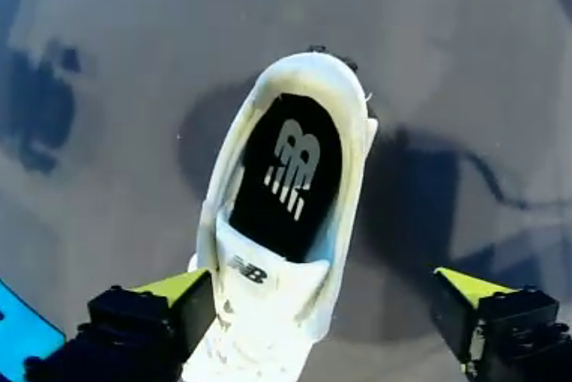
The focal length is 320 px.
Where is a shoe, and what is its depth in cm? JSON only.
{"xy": [275, 283], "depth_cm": 13.8}
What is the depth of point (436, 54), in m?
0.239
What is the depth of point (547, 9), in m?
0.240
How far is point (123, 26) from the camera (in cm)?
22.7
